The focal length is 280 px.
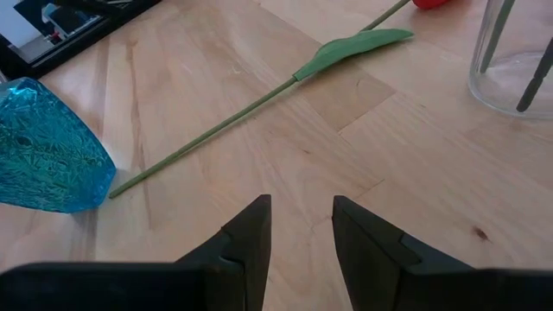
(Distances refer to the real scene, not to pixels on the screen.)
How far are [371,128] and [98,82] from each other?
1.353 feet

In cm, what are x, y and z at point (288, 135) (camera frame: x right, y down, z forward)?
(0.8, -1.6, 19.6)

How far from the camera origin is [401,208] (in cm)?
13.6

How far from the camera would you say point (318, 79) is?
0.220 meters

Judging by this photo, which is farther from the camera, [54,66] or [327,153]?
[54,66]

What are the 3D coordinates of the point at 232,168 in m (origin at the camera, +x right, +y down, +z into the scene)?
(-0.031, 0.008, 0.197)

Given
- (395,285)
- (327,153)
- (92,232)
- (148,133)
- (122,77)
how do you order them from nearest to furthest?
(395,285), (327,153), (92,232), (148,133), (122,77)

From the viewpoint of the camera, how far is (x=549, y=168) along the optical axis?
122mm

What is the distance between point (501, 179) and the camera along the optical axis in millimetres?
127

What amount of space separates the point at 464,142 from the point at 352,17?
0.167m

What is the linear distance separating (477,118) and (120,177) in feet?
0.864

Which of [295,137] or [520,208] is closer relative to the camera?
[520,208]

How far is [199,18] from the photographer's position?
412mm

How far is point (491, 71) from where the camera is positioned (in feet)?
0.537

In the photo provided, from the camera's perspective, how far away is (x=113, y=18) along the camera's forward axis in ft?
1.790

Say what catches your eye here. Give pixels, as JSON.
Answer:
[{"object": "clear glass vase", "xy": [510, 60]}]

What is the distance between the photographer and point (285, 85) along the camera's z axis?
22.7 cm

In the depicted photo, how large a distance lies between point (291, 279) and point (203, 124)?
156mm
